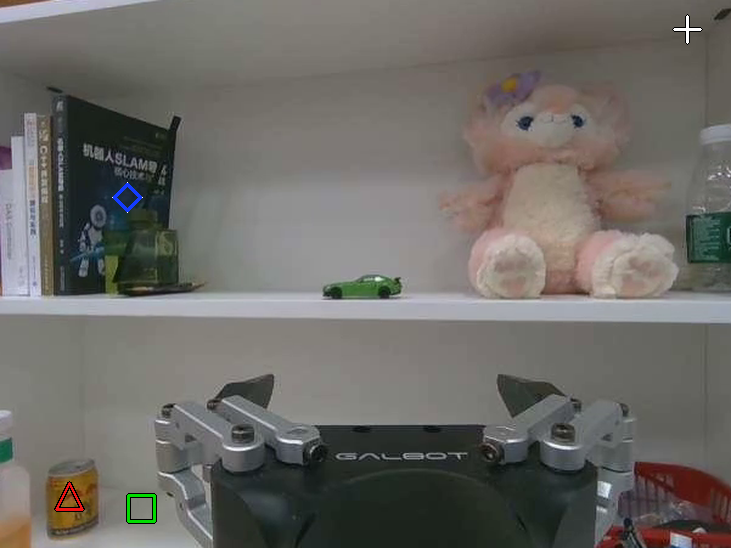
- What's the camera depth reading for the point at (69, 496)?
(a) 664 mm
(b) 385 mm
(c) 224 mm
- (a) 664 mm
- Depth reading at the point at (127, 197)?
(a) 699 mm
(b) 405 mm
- (a) 699 mm
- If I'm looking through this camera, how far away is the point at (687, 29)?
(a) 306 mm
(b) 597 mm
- (b) 597 mm
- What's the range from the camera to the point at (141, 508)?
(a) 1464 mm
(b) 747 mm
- (b) 747 mm
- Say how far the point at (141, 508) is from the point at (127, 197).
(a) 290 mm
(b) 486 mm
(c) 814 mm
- (b) 486 mm
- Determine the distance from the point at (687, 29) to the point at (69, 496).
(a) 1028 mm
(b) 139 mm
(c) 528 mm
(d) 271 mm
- (a) 1028 mm
